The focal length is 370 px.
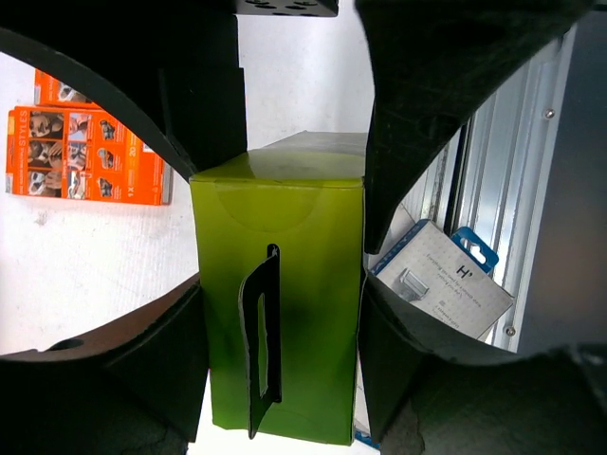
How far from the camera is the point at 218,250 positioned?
0.117m

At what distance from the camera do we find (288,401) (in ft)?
0.425

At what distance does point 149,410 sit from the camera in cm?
6.6

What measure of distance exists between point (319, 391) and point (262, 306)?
0.037m

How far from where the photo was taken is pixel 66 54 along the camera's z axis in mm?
73

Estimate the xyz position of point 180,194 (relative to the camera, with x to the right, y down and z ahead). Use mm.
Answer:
(-139, -43, 427)

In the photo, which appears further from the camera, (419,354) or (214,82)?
(214,82)

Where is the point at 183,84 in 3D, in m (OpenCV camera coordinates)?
(-0.034, -0.043, 0.108)

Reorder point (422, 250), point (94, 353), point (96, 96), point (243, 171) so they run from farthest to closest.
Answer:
point (422, 250)
point (243, 171)
point (96, 96)
point (94, 353)

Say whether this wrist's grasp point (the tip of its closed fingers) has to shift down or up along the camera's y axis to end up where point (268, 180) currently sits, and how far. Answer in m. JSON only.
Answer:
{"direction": "up", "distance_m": 0.032}

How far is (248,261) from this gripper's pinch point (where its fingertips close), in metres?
0.037

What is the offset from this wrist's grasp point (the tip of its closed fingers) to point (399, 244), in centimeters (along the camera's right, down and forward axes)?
(10.1, -0.5, 21.6)

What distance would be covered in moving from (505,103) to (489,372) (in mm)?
442

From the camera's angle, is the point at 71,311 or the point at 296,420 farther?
the point at 71,311

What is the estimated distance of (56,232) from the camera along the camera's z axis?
441 mm

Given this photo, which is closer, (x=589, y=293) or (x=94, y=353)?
(x=94, y=353)

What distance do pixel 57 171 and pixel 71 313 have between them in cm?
16.9

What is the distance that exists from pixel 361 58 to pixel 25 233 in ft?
1.456

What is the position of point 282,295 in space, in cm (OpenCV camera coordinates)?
(-0.6, 2.0, 11.7)

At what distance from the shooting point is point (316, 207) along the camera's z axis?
0.107m

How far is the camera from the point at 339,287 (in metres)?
0.113

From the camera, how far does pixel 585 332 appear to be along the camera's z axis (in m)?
0.409

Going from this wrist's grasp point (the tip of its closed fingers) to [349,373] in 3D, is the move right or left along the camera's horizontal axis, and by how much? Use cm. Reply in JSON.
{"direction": "right", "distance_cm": 2.1}

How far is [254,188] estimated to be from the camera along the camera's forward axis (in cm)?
10.8

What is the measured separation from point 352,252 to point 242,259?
0.111 ft

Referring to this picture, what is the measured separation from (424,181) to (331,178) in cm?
33.0

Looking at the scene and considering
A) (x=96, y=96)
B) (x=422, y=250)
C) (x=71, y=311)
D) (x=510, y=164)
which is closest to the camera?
(x=96, y=96)
